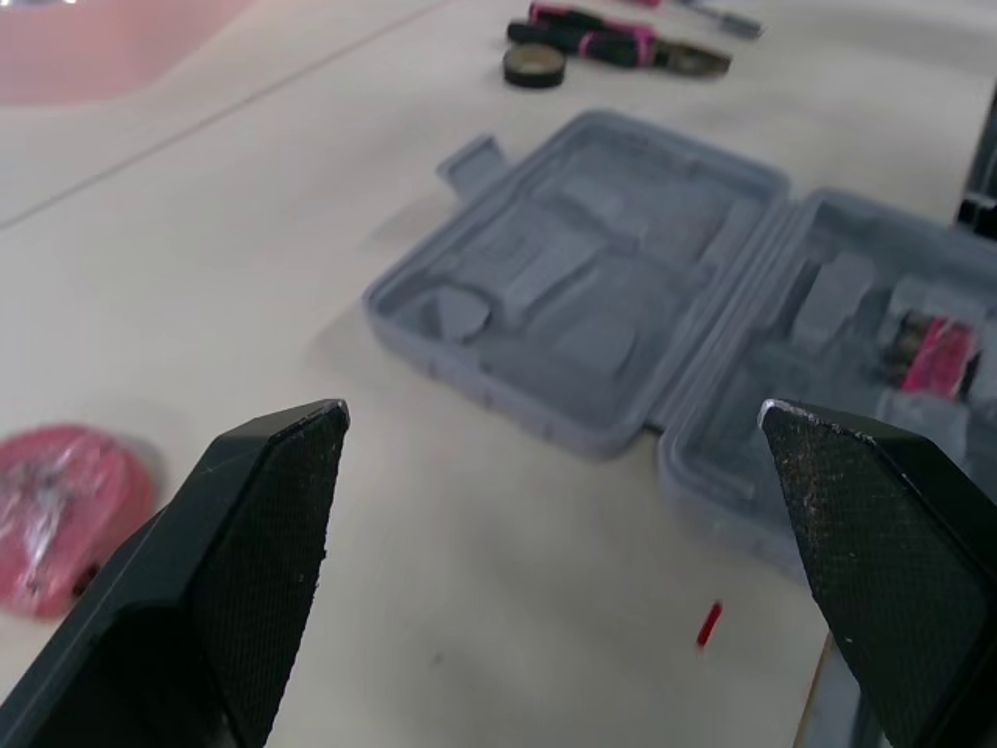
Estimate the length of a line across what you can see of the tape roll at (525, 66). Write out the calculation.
Actual size ≈ 3.9 cm
Opposite edges: (503, 66), (564, 66)
Apparent size = 564 − 503 = 61 px
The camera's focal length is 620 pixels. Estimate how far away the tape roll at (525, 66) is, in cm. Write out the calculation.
Depth = focal length × actual size ÷ apparent size = 620 × 3.9 ÷ 61 = 39.6 cm
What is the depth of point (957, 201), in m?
0.34
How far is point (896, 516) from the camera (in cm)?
7.0
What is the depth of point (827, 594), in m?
0.09
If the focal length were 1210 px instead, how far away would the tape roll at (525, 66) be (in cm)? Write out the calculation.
Depth = focal length × actual size ÷ apparent size = 1210 × 3.9 ÷ 61 = 77.4 cm
